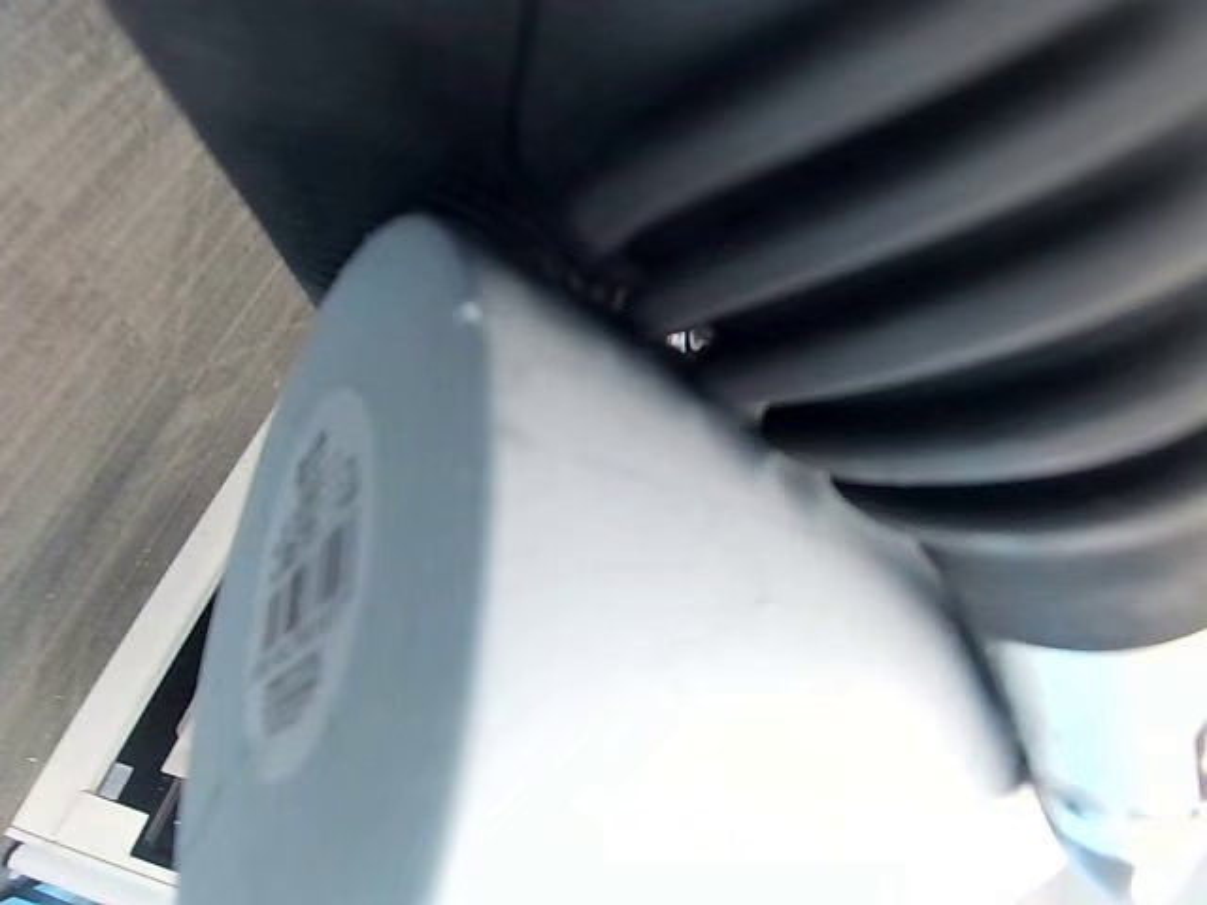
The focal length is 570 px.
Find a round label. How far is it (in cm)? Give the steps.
Pixel: (321, 517)
Edges: (283, 778), (339, 391)
Size in pixels = sqrt((339 - 283)^2 + (778 - 391)^2) = 391 px
True size ≈ 4.4 cm
Distance = focal length * true size / size in pixels = 570 * 4.4 / 391 = 6.4 cm
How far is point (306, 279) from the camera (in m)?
0.079
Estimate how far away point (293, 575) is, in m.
0.070
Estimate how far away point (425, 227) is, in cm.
6.1
